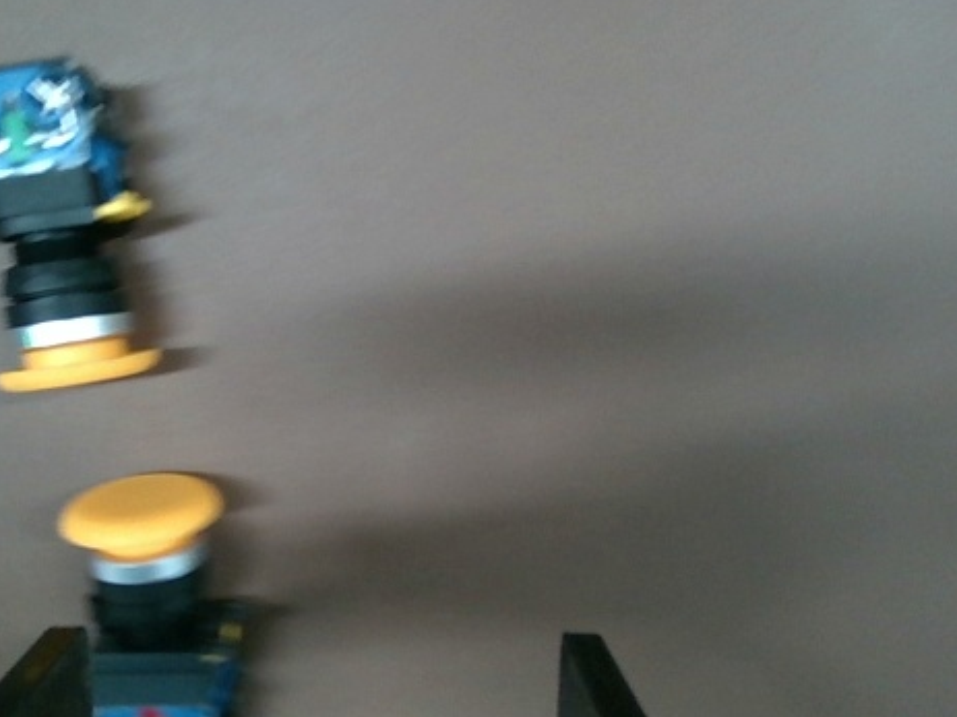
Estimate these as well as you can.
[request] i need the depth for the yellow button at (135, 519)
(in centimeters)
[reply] Roughly 20.2cm from the viewpoint.
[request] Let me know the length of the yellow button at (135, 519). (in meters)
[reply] 0.040m.
